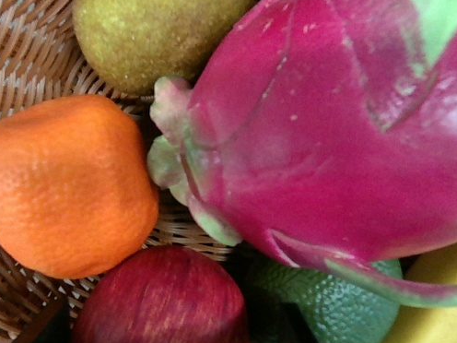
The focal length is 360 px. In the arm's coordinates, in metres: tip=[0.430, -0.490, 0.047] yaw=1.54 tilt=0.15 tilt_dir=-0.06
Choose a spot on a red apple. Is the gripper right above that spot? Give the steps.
Red apple: at (162, 327)
Going straight down, the gripper lands at: (174, 323)
Gap right in the image ~ -0.001 m
Gap up in the image ~ 0.024 m
Image right, in the arm's axes = (cos(yaw), sin(yaw)) = (cos(1.54), sin(1.54)) = (0.031, 1.000)
Image up, in the arm's axes = (-sin(yaw), cos(yaw)) = (-1.000, 0.031)
Move = gap right * image right + gap up * image up = -0.001 * (0.031, 1.000) + 0.024 * (-1.000, 0.031) = (-0.024, 0.000) m
New position = tip + move = (0.430, -0.490) + (-0.024, 0.000) = (0.406, -0.490) m
Length of the move = sqrt((-0.024)**2 + 0.000**2) = 0.024 m
Lined up (within 0.02 m)? 0.024 >= 0.02, so no
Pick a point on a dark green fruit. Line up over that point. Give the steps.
Dark green fruit: at (332, 309)
Going straight down, the gripper lands at: (174, 323)
Gap right in the image ~ 0.066 m
Gap up in the image ~ 0.017 m
Image right, in the arm's axes = (cos(yaw), sin(yaw)) = (cos(1.54), sin(1.54)) = (0.031, 1.000)
Image up, in the arm's axes = (-sin(yaw), cos(yaw)) = (-1.000, 0.031)
Move = gap right * image right + gap up * image up = 0.066 * (0.031, 1.000) + 0.017 * (-1.000, 0.031) = (-0.015, 0.067) m
New position = tip + move = (0.430, -0.490) + (-0.015, 0.067) = (0.415, -0.423) m
Length of the move = sqrt((-0.015)**2 + 0.067**2) = 0.069 m
Already lined up (within 0.02 m)? 0.069 >= 0.02, so no
